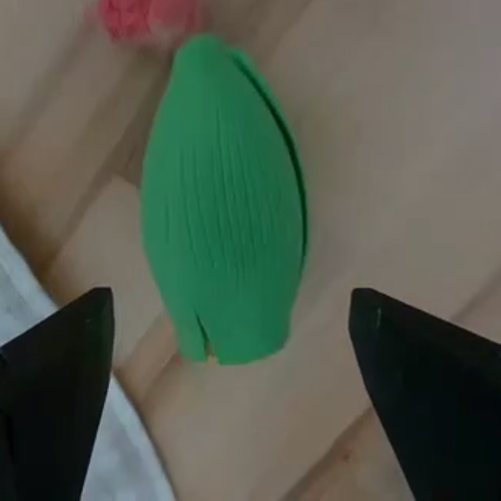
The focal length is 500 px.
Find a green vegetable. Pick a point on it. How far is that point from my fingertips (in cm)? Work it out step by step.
Where the fingertips would meet: at (235, 317), depth ≈ 11.0 cm
Green vegetable: at (224, 216), depth ≈ 13.0 cm
Forward = object depth - fingertip depth = 13.0 - 11.0 = 2.0 cm
Right of the fingertips ≈ -0.1 cm
Down from the fingertips ≈ -2.3 cm
Straight-line distance = √(forward² + right² + down²) = √(2.0² + (-0.1)² + (-2.3)²) = 3.0 cm
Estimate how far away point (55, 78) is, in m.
0.157
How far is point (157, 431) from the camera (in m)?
0.202
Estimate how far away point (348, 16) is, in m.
0.153
